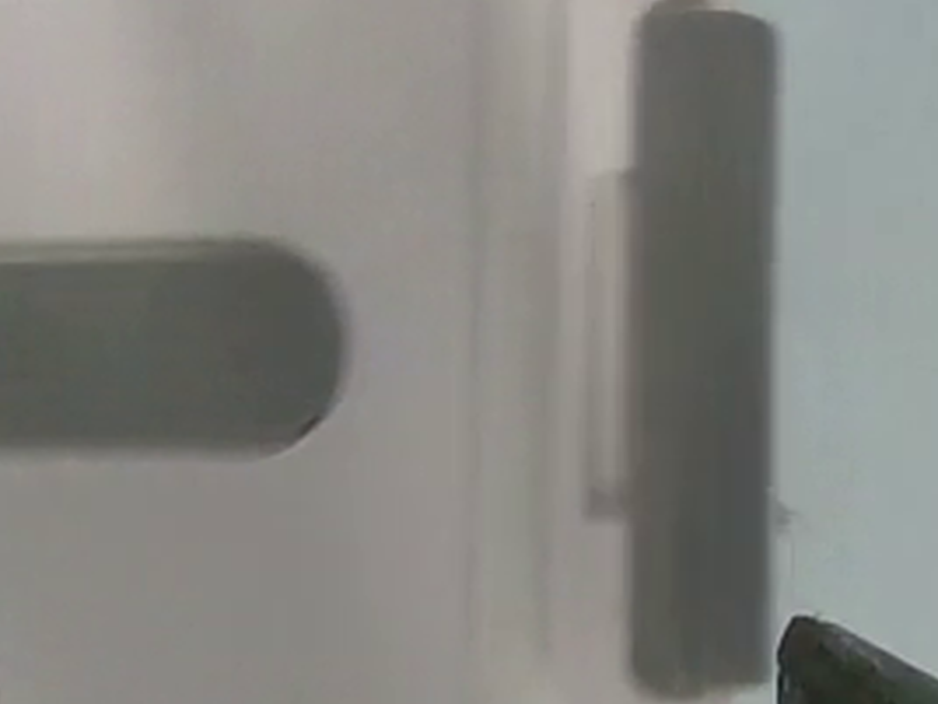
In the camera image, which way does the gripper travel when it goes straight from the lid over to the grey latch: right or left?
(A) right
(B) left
(A) right
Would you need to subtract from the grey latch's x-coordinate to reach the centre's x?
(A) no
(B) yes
(B) yes
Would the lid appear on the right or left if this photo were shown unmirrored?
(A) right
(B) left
(B) left
